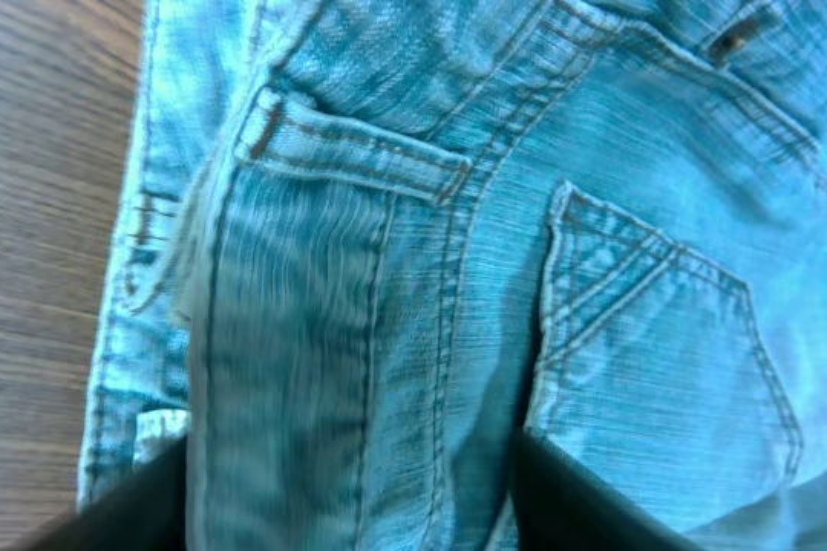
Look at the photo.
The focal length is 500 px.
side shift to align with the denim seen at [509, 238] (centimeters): 4.9 to the right
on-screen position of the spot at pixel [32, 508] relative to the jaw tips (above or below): below
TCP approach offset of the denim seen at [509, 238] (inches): 3.3
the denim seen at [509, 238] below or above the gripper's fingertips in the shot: above
